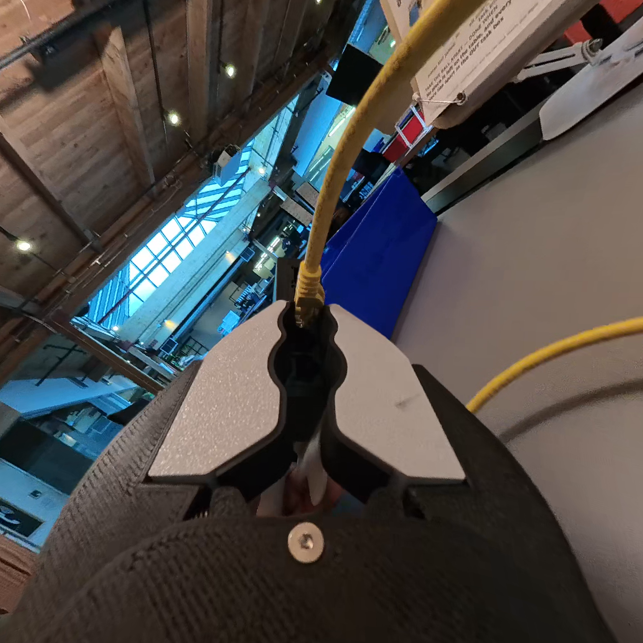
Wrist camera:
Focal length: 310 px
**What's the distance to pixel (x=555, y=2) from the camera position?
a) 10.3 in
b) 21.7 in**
a

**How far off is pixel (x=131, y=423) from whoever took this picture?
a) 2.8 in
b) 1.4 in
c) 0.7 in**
a

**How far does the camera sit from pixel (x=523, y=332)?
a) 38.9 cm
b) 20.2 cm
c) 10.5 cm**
b

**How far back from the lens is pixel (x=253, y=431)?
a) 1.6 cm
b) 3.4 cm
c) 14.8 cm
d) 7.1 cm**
d

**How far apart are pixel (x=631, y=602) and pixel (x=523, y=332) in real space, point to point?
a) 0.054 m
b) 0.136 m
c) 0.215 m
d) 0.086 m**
b

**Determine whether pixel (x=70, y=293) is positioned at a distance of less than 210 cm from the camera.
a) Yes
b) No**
b

